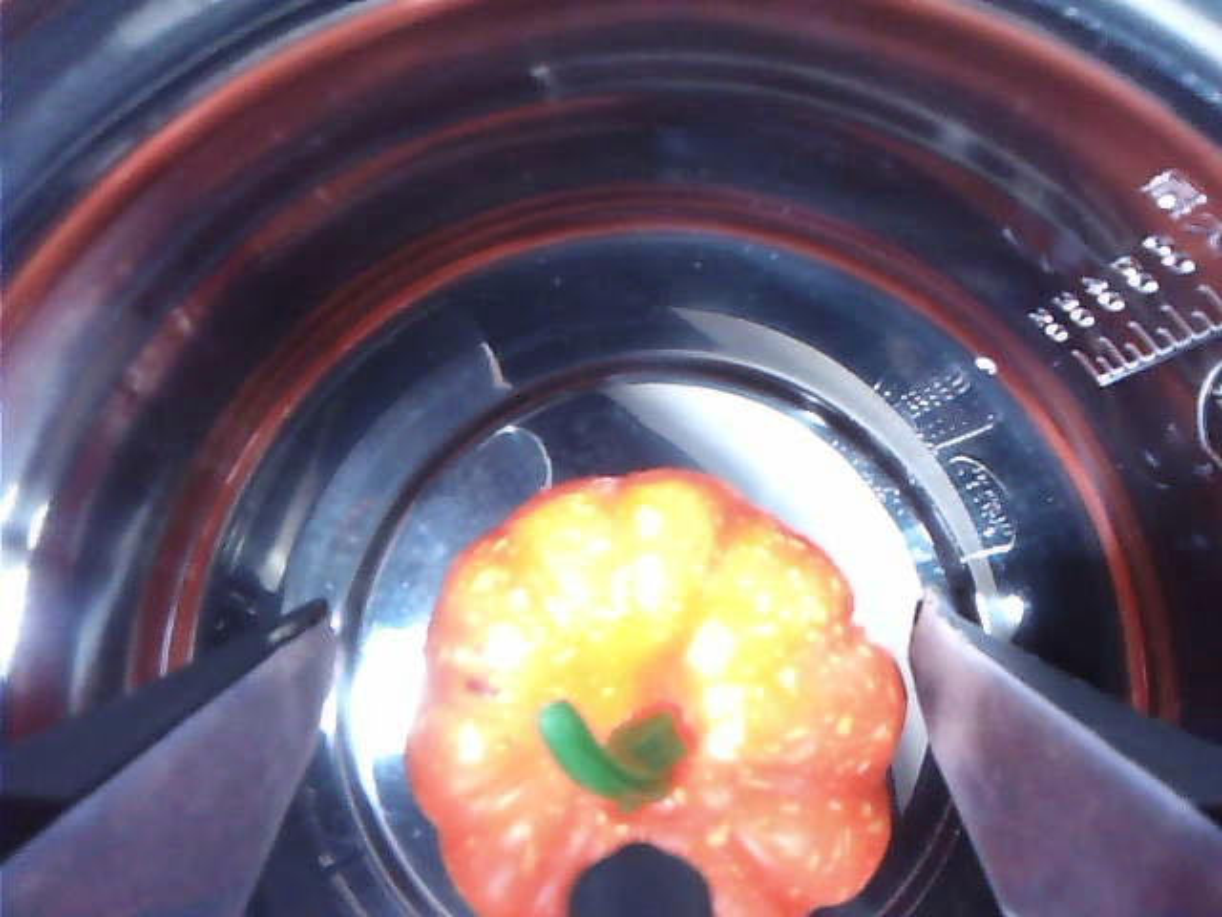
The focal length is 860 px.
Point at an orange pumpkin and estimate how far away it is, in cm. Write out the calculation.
Position in the image: (669, 669)
Opposite edges: (426, 693), (902, 693)
Size in pixels = 902 - 426 = 476 px
Physical size ~ 6.4 cm
Distance from the camera = focal length * physical size / size in pixels = 860 * 6.4 / 476 = 11.6 cm
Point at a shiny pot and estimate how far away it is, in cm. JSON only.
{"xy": [1070, 251], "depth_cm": 13.5}
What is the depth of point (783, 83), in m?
0.12
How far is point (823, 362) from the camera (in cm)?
18.0
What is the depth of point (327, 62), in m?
0.11
